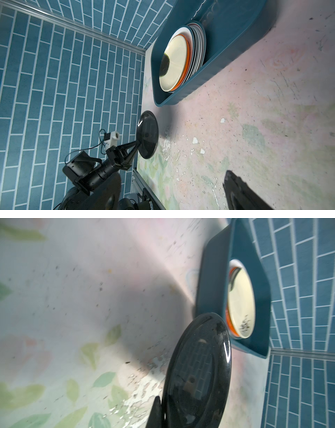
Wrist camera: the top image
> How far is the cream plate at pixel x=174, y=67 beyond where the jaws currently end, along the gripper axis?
0.319 m
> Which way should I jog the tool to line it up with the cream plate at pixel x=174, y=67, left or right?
Right
